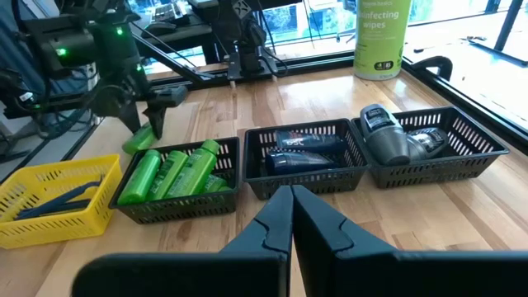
In reality, the green bottle at (x=143, y=174) is 2.6 centimetres wide.
From the look of it, the green bottle at (x=143, y=174) is 33.8 centimetres from the camera.
The photo places the black tray at (x=213, y=203) at a depth of 32.0 centimetres.
The 3D distance between the black tray at (x=213, y=203) and the green bottle at (x=143, y=174) comes to 9.9 centimetres.
